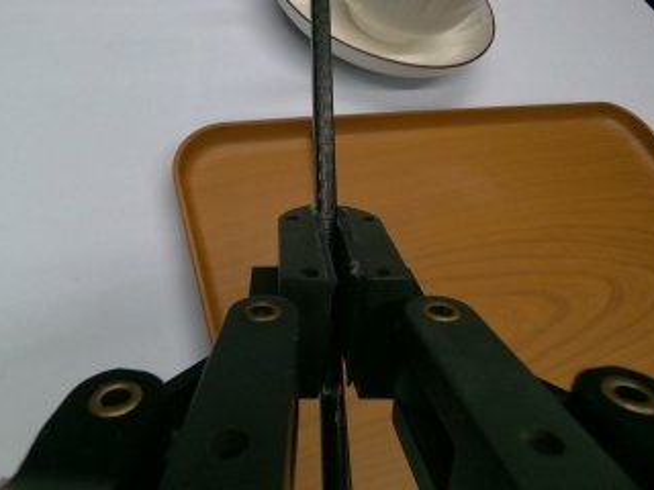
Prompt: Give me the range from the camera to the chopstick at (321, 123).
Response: 11.2 centimeters

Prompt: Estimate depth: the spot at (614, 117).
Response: 38.3 centimeters

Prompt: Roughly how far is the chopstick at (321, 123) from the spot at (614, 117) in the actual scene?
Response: 37.0 centimeters

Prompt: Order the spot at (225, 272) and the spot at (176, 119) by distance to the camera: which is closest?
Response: the spot at (225, 272)

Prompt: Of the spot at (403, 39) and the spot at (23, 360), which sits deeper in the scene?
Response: the spot at (403, 39)

